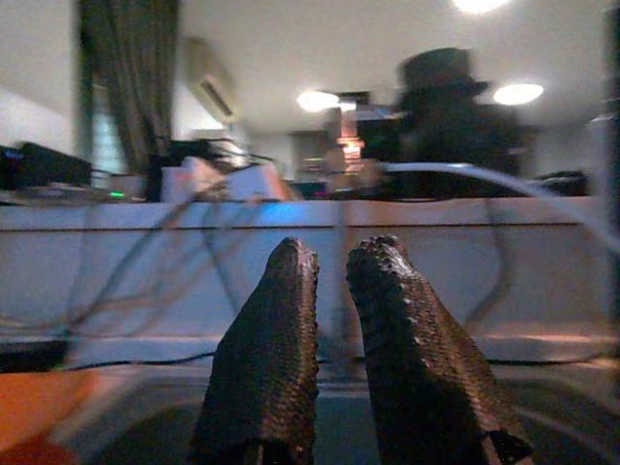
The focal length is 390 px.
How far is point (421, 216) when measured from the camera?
0.522m

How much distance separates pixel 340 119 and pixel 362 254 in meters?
0.264

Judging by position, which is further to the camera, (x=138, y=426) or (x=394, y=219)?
(x=394, y=219)

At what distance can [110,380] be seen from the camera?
500 mm

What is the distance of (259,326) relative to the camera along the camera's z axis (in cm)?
6.8

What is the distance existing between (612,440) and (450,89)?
523 millimetres

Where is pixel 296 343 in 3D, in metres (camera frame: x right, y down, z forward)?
(-0.002, 0.019, 0.065)

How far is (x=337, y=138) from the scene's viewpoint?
32.5cm

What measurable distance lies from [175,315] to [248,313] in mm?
543

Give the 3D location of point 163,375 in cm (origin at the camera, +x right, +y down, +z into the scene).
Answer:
(-19.4, 19.7, 51.4)

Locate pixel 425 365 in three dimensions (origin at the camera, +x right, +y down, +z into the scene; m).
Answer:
(0.019, 0.022, 0.061)

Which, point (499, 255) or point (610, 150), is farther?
point (499, 255)

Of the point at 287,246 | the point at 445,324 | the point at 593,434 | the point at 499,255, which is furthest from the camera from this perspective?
the point at 499,255

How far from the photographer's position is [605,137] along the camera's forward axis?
439 mm

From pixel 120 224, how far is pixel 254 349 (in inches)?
21.74

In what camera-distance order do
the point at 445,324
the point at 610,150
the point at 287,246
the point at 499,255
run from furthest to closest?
1. the point at 499,255
2. the point at 610,150
3. the point at 287,246
4. the point at 445,324

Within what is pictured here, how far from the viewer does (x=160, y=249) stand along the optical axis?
0.559 m

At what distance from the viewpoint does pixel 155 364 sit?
0.551 meters

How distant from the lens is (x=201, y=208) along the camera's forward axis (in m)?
0.543

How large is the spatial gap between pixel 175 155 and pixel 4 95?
781mm

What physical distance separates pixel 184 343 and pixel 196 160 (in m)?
0.268

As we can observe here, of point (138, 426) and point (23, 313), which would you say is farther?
point (23, 313)

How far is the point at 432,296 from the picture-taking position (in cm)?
7.4
